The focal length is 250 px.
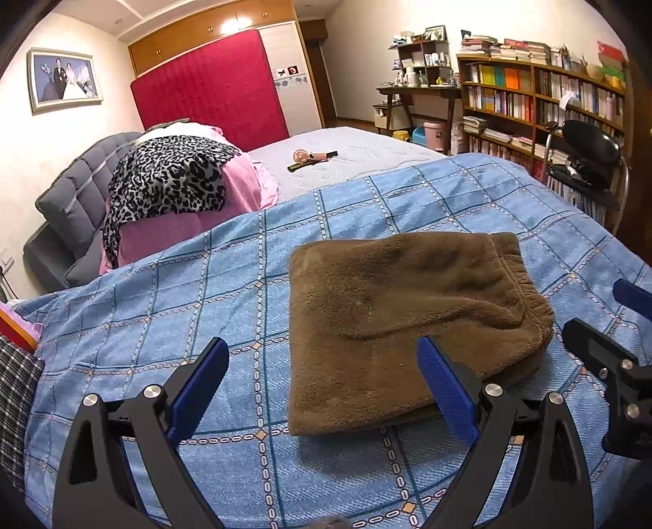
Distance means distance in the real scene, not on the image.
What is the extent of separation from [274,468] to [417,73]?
327.3 cm

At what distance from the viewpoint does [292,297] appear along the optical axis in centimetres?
26.4

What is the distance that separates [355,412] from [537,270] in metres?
0.360

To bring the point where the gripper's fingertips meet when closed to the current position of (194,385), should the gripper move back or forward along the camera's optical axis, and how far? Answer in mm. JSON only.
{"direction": "back", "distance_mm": 58}

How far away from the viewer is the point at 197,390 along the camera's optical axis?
0.074 meters

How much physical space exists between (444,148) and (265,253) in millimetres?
2616

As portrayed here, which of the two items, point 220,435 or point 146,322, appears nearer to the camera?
point 220,435

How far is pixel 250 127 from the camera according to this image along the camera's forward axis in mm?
2763

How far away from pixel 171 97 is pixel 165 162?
2631 mm

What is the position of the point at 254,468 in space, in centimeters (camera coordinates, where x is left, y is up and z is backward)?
(7.2, -21.2, -19.3)

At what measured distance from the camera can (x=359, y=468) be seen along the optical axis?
176 millimetres

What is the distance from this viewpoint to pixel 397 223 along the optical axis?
0.462 m

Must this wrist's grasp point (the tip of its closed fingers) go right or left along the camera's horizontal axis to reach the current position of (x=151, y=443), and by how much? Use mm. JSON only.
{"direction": "left", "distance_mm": 44}

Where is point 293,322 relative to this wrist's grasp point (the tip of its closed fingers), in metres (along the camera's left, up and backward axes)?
(0.028, -0.018, -0.110)

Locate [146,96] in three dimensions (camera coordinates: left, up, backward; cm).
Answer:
(230.9, 225.9, -207.0)

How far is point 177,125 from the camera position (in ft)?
4.814

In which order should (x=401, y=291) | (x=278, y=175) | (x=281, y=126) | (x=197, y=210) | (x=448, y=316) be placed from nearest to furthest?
(x=448, y=316)
(x=401, y=291)
(x=197, y=210)
(x=278, y=175)
(x=281, y=126)

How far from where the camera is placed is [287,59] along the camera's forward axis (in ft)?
8.679

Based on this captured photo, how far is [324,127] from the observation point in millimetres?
3455

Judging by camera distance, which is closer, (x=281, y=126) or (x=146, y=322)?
(x=146, y=322)

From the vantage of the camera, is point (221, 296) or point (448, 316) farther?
point (221, 296)

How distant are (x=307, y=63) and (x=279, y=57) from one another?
0.457m

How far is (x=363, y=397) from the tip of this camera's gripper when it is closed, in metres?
0.092

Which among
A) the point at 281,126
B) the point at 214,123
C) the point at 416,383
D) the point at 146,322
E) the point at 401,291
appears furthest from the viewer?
the point at 281,126

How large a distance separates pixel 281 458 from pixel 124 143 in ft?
7.976

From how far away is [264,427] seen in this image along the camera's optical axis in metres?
0.232

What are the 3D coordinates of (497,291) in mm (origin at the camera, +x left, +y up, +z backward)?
(-185, -24, -217)
